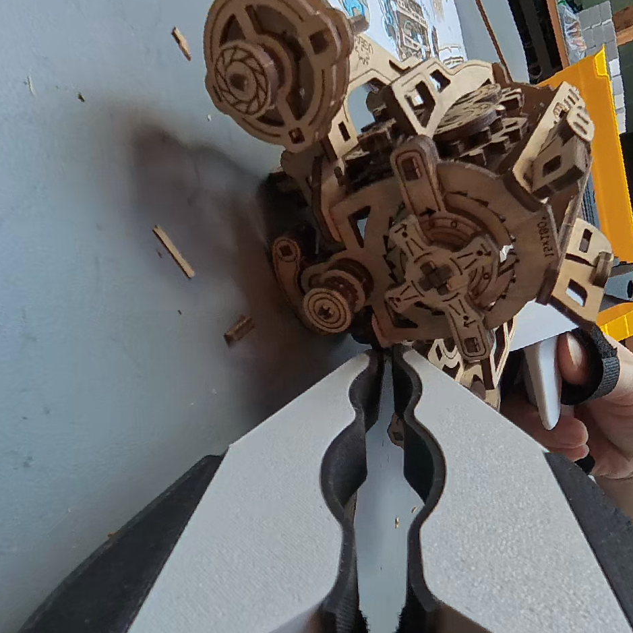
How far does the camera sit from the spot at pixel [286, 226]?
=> About 16.9 cm.
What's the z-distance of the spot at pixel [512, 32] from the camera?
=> About 77.5 cm.
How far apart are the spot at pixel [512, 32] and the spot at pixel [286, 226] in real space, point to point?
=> About 75.5 cm.
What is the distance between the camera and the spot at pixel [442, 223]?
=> About 12.1 cm.
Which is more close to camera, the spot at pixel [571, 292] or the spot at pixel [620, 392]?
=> The spot at pixel [571, 292].
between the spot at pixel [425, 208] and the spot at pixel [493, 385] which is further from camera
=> The spot at pixel [493, 385].
